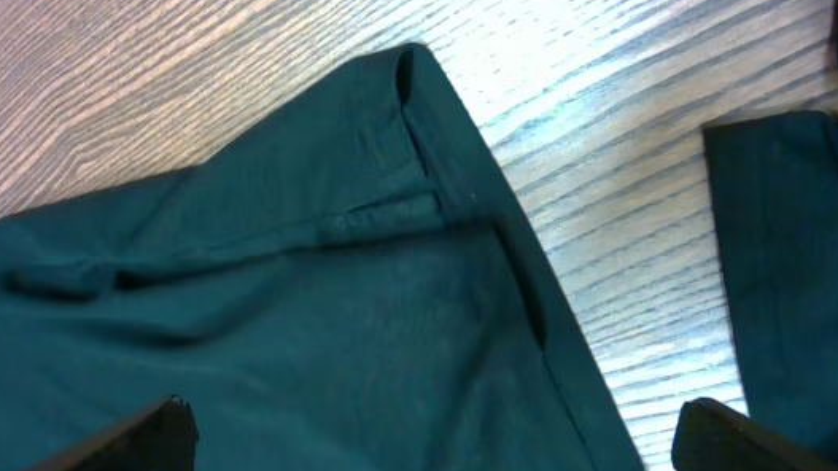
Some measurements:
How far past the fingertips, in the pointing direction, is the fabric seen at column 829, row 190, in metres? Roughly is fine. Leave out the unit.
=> 0.11
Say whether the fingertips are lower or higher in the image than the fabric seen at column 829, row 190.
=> lower
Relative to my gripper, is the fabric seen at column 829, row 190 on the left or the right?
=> right
